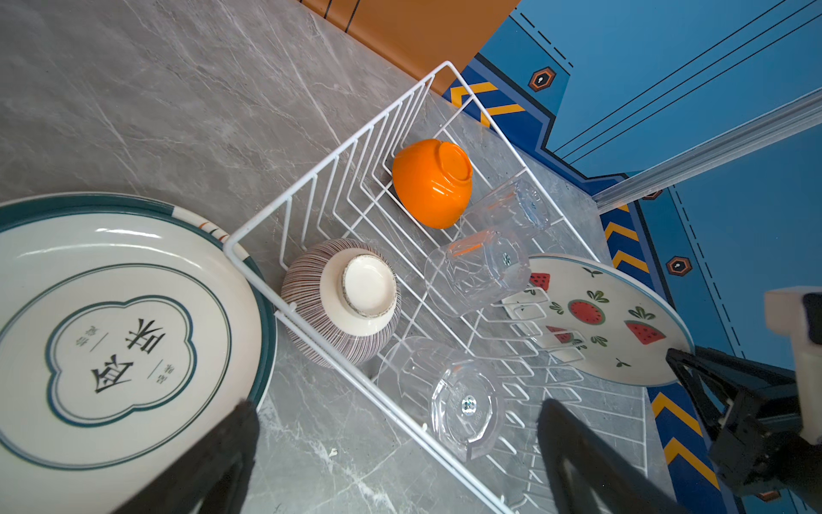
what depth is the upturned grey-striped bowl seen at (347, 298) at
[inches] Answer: 8.4
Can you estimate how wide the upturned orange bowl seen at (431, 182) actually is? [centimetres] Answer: 10.3
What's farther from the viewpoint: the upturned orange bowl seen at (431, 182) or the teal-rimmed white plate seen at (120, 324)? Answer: upturned orange bowl
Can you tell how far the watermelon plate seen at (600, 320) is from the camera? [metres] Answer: 0.335
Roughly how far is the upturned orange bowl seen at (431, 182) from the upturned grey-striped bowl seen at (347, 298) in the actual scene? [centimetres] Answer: 17.7
